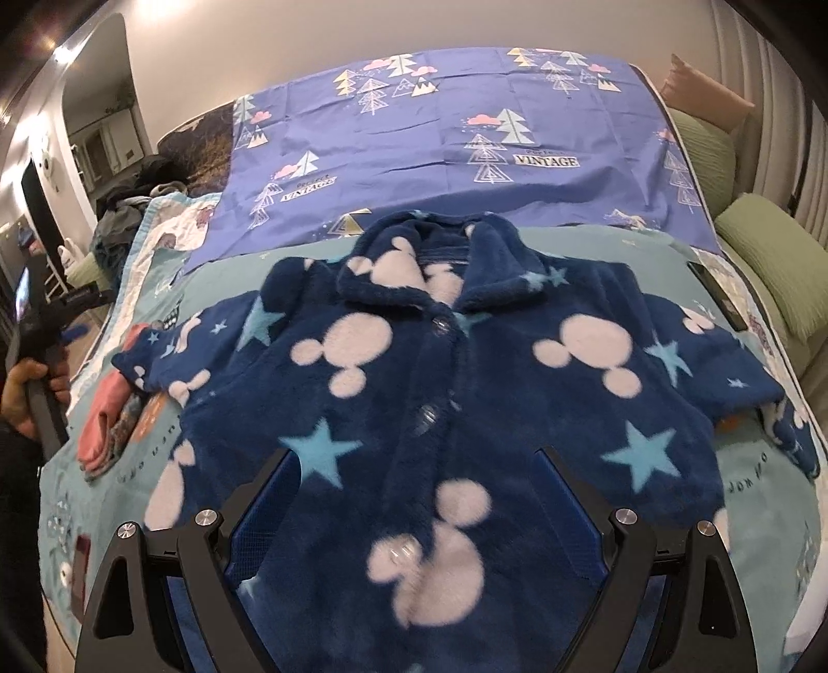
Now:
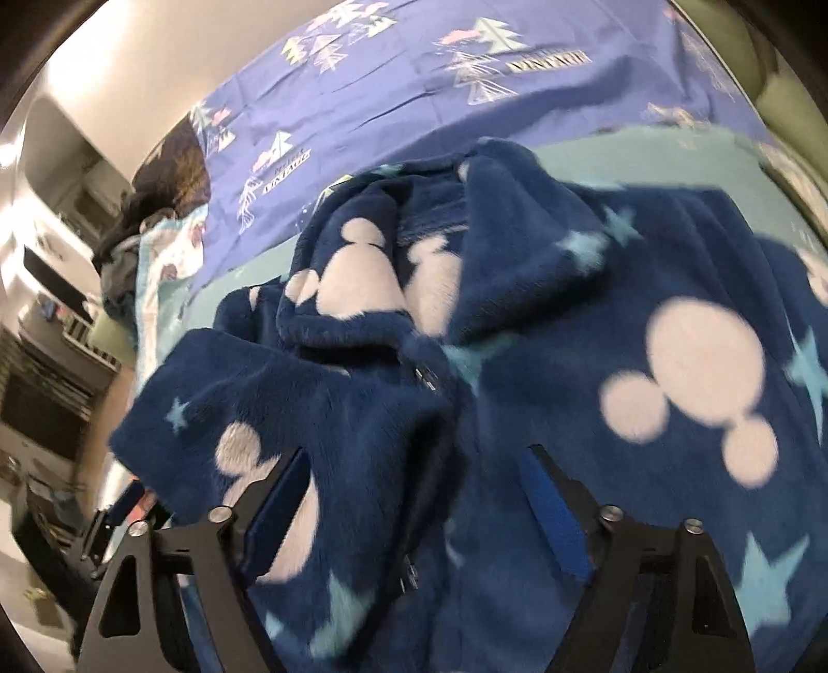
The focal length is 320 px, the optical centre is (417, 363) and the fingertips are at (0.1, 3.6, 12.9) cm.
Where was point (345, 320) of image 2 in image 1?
[393, 288]
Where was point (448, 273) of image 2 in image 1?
[452, 283]
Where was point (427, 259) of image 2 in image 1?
[438, 273]
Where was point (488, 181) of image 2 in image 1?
[486, 239]
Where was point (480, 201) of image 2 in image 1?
[480, 248]
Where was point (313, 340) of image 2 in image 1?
[367, 296]
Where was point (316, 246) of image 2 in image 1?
[372, 245]
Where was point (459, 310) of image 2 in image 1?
[462, 297]
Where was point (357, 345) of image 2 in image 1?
[398, 303]
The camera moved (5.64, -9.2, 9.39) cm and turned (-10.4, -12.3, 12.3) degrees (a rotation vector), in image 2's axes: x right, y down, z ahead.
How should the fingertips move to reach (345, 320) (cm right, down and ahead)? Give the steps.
In image 1: (393, 288)
Lens distortion: small
Without the rotation = (393, 288) rotated by (10.4, 12.3, -12.3) degrees = (439, 223)
Shift in y = 223 - 320 = -97 px
Pixels from centre = 223 - 363 = -140 px
Depth = (focal length * move down - pixels from centre * move ahead) / shift = (320 * (-9.2) - (-140) * 9.39) / (-97) = (-2944 - (-1314.6)) / (-97) = -1629.4 / (-97) = 16.8 cm
Right of the camera = (x - centre x) * depth / focal length = (345 - 417) * 16.8 / 320 = -3.8 cm
Down from the camera = (y - centre y) * depth / focal length = (320 - 363) * 16.8 / 320 = -2.3 cm
From the fingertips = (right, down, depth) - fingertips = (-3.8, -2.3, 16.8) - (0.1, 3.6, 12.9) = (-3.9, -5.9, 3.9) cm
Between the fingers? no
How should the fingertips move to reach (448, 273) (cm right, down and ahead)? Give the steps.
In image 1: (452, 283)
Lens distortion: small
Without the rotation = (452, 283) rotated by (10.4, 12.3, -12.3) degrees = (502, 198)
Shift in y = 198 - 273 = -75 px
Pixels from centre = 198 - 363 = -165 px
Depth = (focal length * move down - pixels from centre * move ahead) / shift = (320 * (-9.2) - (-165) * 9.39) / (-75) = (-2944 - (-1549.35)) / (-75) = -1394.65 / (-75) = 18.6 cm
Right of the camera ~ 1.9 cm
Down from the camera ~ -5.4 cm
From the fingertips = (right, down, depth) - fingertips = (1.9, -5.4, 18.6) - (0.1, 3.6, 12.9) = (1.8, -9.0, 5.7) cm
Between the fingers? no
